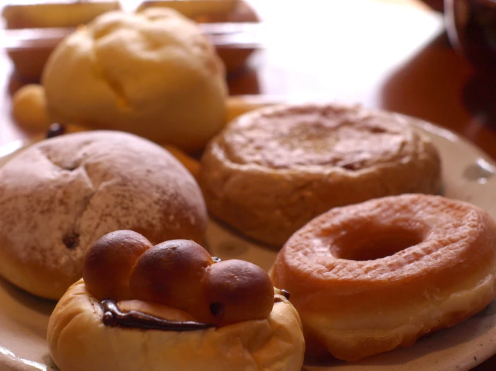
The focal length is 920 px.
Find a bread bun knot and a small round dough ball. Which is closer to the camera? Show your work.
Bread bun knot: pixel (178, 278), depth ≈ 29.6 cm
Small round dough ball: pixel (139, 78), depth ≈ 43.7 cm
Comparison: 29.6 < 43.7
Closer: bread bun knot
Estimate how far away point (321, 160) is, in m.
0.413
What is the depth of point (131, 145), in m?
0.392
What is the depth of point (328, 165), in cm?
41.0
